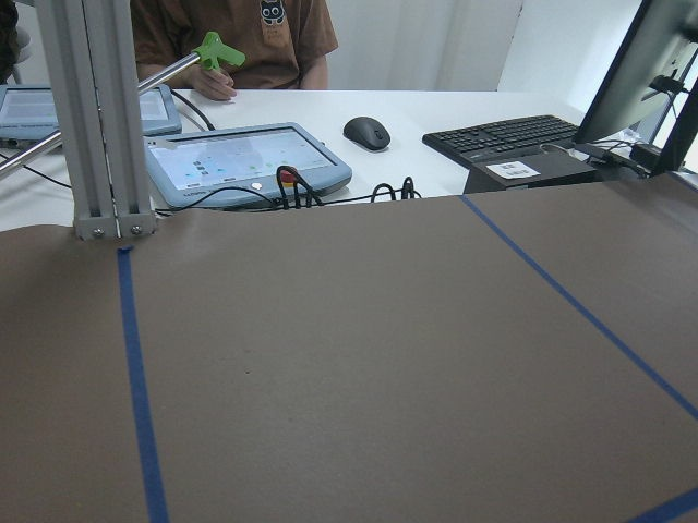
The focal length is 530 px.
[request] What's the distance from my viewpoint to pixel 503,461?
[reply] 0.365 metres, roughly.
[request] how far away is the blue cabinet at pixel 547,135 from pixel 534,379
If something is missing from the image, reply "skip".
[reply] skip
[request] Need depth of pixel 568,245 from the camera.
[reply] The camera is 0.611 metres from pixel 568,245.
